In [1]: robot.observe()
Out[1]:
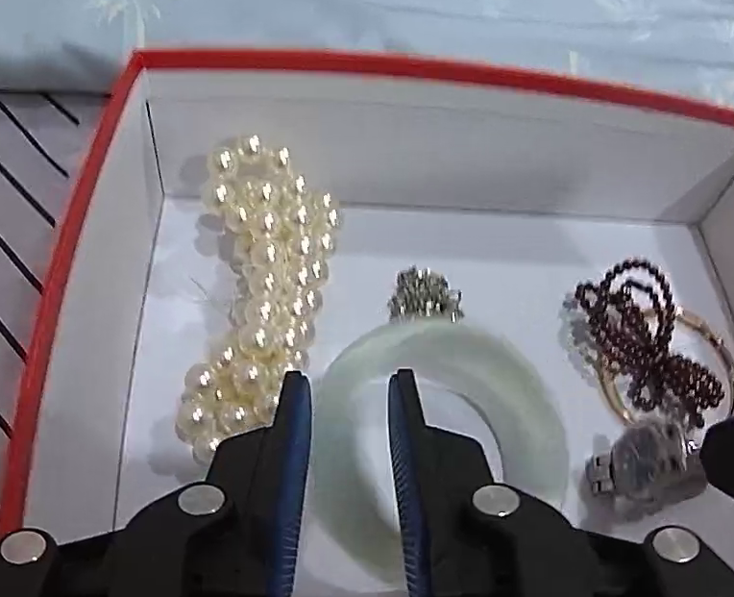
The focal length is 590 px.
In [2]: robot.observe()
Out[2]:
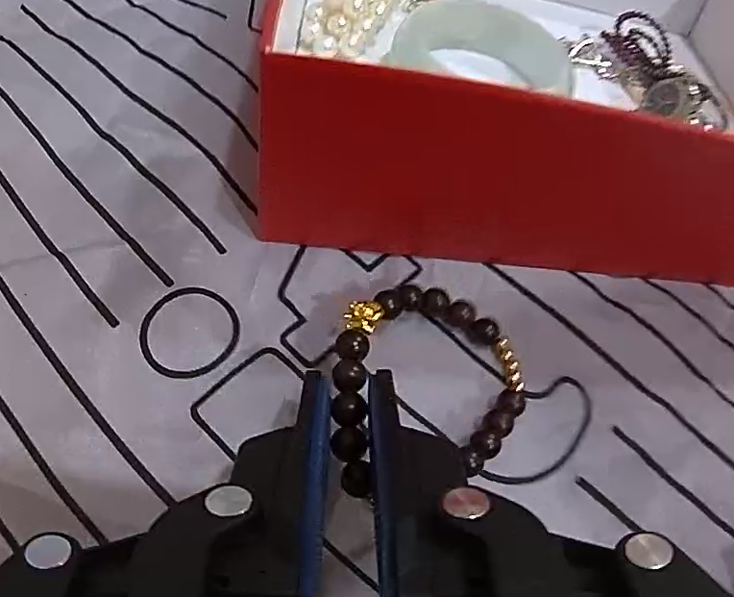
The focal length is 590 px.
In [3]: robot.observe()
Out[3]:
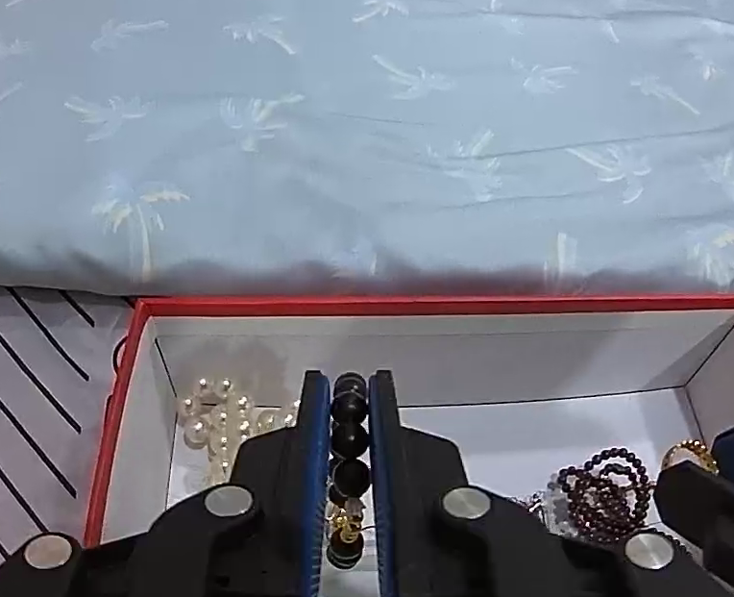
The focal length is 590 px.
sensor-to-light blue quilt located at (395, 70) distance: 0.319 meters.
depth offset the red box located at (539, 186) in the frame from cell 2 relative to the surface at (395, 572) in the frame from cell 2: 0.073 meters.
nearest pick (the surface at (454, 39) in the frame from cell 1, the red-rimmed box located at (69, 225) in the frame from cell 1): The red-rimmed box located at (69, 225) in the frame from cell 1.
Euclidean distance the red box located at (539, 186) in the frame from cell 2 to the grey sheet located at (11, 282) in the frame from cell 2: 0.146 meters.
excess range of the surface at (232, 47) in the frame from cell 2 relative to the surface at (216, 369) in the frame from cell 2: 0.064 meters.
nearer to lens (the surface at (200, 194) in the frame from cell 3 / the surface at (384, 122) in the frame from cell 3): The surface at (200, 194) in the frame from cell 3.
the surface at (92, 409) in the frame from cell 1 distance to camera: 0.131 meters.
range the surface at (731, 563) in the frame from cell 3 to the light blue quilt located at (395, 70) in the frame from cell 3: 0.295 meters.
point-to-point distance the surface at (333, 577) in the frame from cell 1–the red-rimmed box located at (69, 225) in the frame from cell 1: 0.111 meters.
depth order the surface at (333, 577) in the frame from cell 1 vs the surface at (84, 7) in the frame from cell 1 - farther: The surface at (84, 7) in the frame from cell 1.
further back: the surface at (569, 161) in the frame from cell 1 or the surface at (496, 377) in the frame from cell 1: The surface at (569, 161) in the frame from cell 1.
